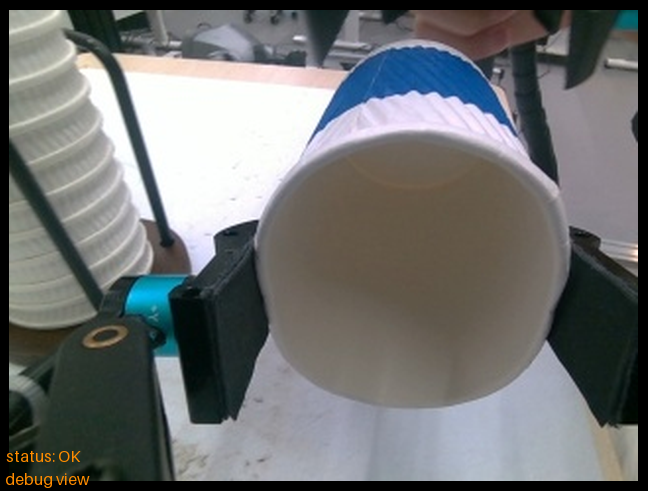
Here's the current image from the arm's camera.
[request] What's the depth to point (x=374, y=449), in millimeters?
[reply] It's roughly 184 millimetres from the lens.
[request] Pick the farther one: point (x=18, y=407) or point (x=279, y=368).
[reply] Point (x=279, y=368) is further away.
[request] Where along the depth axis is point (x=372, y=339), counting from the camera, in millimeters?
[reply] Somewhere near 89 millimetres.
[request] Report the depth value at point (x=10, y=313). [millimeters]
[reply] That's 221 millimetres.
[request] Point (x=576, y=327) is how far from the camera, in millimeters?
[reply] Its depth is about 72 millimetres.
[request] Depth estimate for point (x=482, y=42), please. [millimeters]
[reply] Somewhere near 195 millimetres.
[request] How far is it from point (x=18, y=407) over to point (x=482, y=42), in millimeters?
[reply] Around 213 millimetres, point to point.
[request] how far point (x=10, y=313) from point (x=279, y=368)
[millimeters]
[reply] Around 133 millimetres, point to point.
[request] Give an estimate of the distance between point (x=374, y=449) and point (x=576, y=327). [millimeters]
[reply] Around 136 millimetres.
